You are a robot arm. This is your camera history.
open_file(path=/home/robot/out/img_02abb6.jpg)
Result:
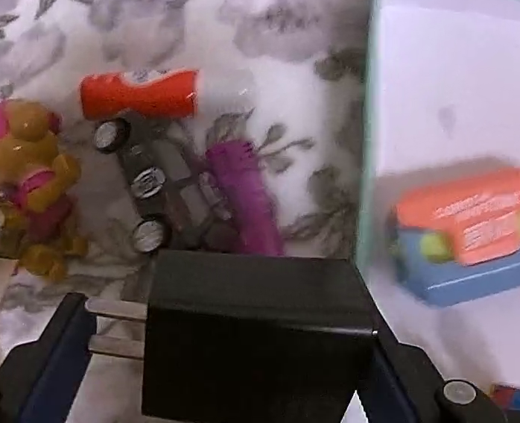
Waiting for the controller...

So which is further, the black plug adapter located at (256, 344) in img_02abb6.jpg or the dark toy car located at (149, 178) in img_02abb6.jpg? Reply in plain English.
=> The dark toy car is farther.
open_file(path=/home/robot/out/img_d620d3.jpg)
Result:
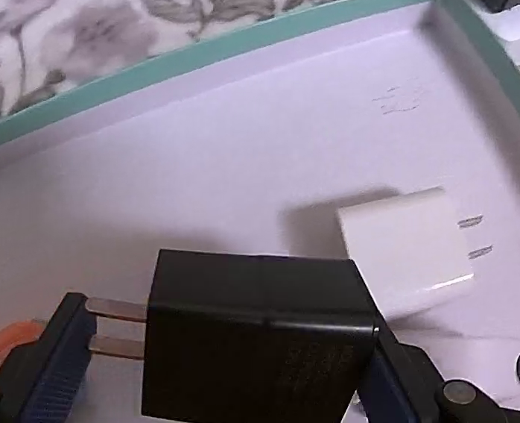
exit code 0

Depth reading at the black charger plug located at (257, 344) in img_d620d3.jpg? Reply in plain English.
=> It's about 9.7 cm away.
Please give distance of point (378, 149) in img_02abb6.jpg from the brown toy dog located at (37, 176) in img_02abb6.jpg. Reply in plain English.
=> About 13.8 cm apart.
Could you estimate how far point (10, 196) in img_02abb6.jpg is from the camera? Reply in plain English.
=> Roughly 16.8 cm from the viewpoint.
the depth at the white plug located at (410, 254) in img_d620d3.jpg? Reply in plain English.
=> I'd estimate 14.9 cm.
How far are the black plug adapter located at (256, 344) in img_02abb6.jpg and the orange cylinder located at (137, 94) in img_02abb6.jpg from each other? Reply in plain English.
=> About 12.2 cm apart.
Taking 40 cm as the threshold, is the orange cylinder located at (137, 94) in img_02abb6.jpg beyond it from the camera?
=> No.
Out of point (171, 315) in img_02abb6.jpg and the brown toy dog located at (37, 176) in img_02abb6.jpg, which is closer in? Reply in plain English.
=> It's point (171, 315) in img_02abb6.jpg.
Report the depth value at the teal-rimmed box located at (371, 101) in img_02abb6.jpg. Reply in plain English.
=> That's 15.7 cm.
